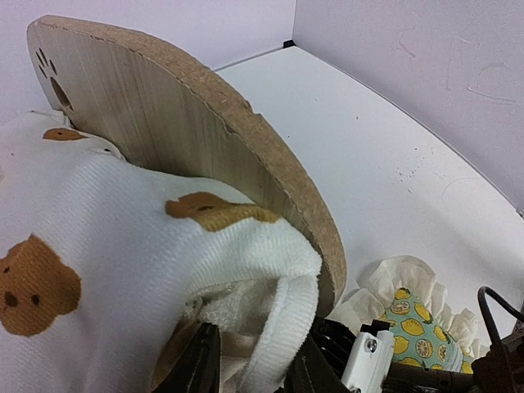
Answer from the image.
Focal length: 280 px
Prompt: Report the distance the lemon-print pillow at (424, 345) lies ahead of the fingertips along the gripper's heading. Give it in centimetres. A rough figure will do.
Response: approx. 6 centimetres

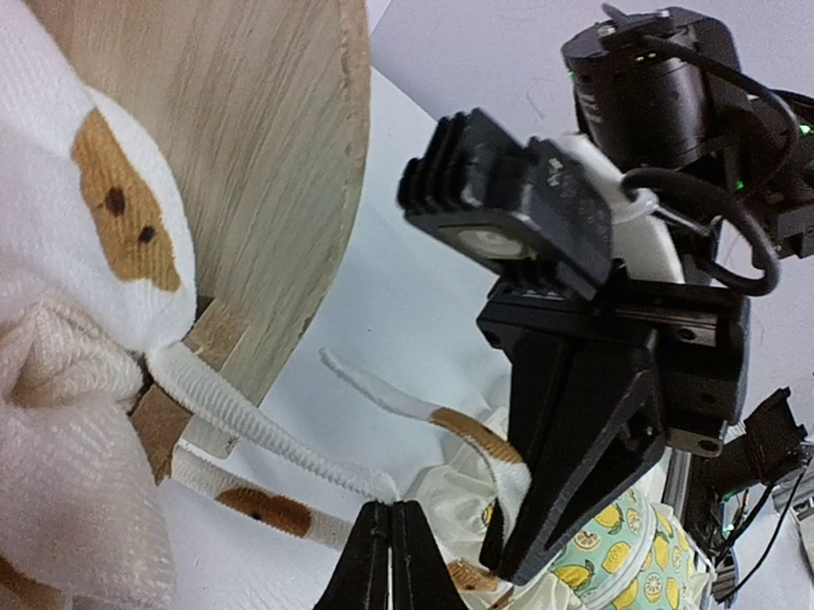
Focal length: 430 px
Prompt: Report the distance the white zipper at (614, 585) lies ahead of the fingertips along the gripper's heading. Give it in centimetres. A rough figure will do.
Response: approx. 4 centimetres

